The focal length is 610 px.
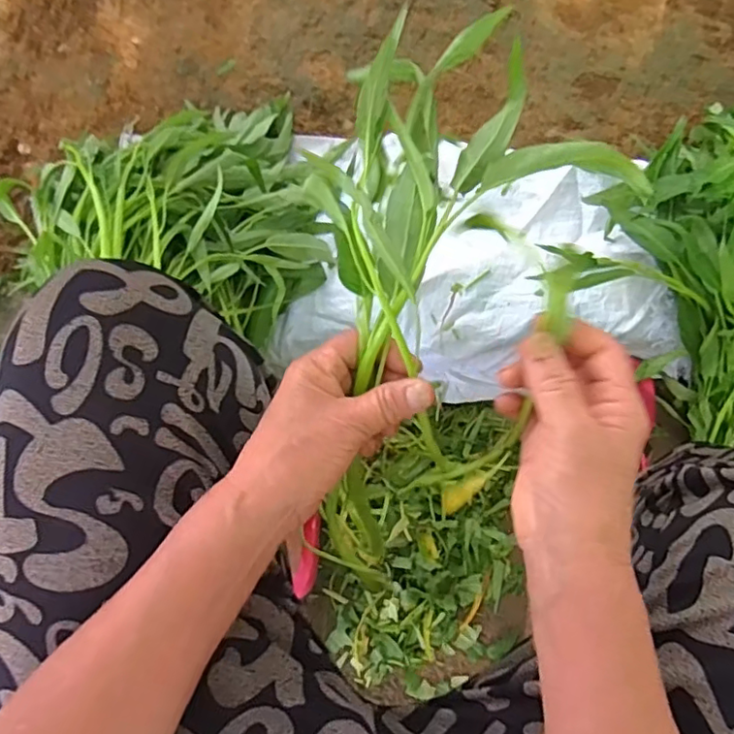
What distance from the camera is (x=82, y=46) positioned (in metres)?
0.923

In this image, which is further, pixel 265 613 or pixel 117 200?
pixel 117 200

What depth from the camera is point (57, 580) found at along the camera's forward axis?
33.2 cm

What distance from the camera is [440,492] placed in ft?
2.447

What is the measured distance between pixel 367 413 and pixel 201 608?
0.130 metres

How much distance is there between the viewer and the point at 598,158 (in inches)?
14.33

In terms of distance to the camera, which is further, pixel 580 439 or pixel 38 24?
pixel 38 24

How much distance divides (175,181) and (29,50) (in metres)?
0.497

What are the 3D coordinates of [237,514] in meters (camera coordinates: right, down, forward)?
(-0.065, 0.074, 0.312)

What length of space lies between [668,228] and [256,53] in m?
0.640

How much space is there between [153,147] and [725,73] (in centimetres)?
80.6

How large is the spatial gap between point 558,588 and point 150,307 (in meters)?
0.268

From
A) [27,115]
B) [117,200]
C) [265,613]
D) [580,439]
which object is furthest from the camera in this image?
[27,115]

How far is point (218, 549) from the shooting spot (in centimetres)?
31.2

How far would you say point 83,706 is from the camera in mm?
293

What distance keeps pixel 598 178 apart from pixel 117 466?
2.219ft

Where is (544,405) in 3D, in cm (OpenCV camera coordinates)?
(9.0, 2.0, 30.2)

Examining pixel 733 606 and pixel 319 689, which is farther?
pixel 319 689

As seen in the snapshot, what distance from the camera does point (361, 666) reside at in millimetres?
734

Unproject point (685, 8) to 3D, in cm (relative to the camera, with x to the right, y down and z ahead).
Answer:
(48.6, -54.7, 89.9)

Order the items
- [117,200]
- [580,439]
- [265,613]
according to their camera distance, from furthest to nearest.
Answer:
[117,200]
[265,613]
[580,439]

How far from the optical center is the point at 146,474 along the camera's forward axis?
1.121ft

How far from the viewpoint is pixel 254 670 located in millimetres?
353
